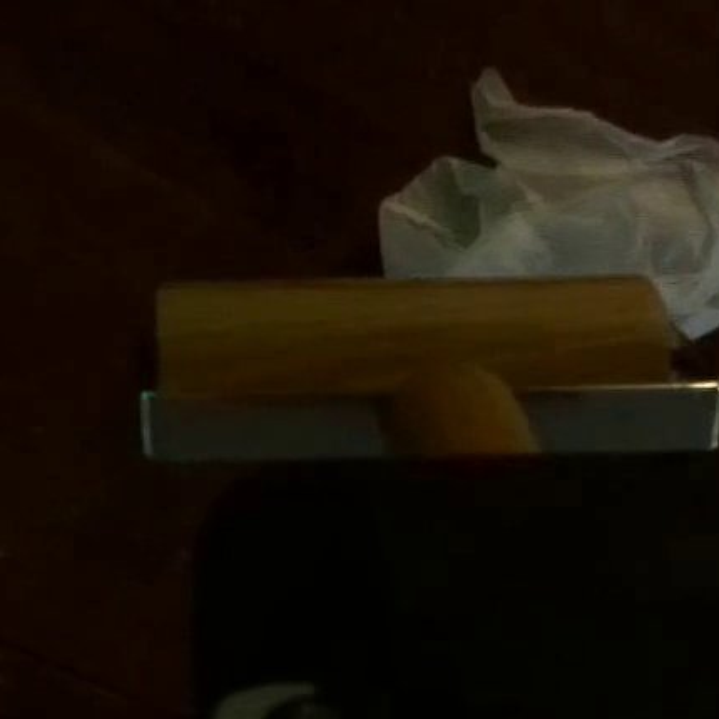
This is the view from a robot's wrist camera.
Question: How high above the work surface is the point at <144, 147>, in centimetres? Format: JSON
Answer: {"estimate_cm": 0.0}

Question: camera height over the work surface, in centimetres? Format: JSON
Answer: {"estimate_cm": 37.8}

